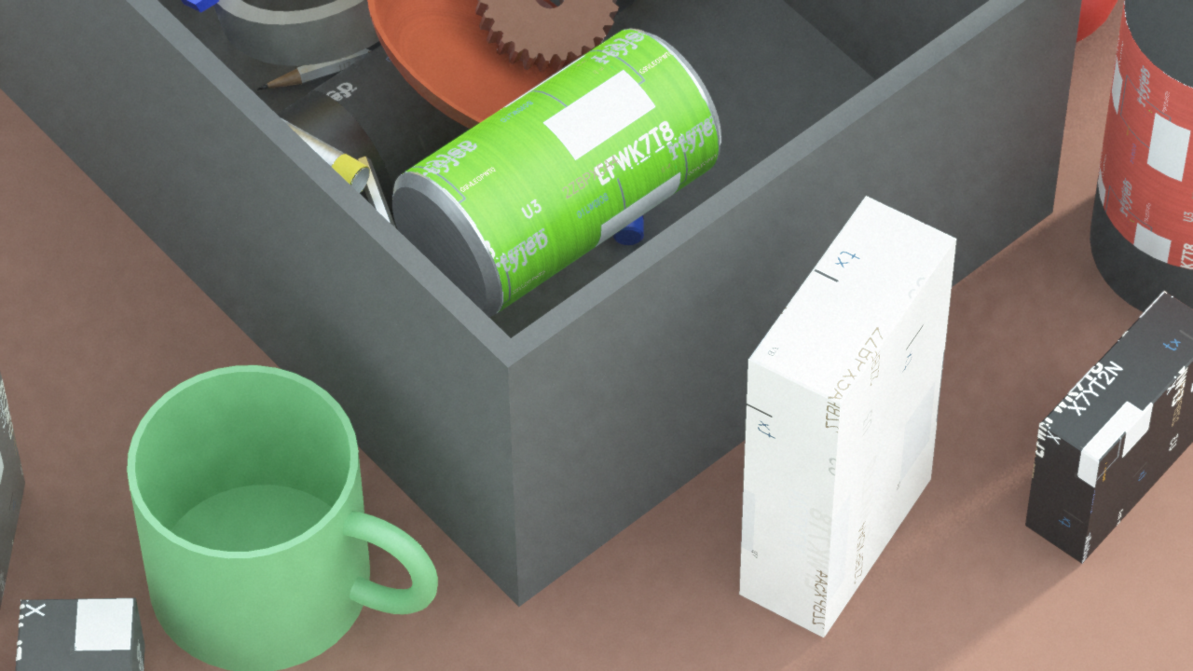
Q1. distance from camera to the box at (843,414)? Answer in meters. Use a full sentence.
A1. The box at (843,414) has a depth from the camera of 1.5 m.

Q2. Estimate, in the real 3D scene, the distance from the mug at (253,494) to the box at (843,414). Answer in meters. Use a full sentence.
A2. The distance separating the mug at (253,494) and the box at (843,414) is roughly 0.3 m.

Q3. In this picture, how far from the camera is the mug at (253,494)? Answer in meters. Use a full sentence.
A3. In camera coordinates, the mug at (253,494) has a depth of 1.7 m.

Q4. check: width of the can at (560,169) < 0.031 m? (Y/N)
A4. N.

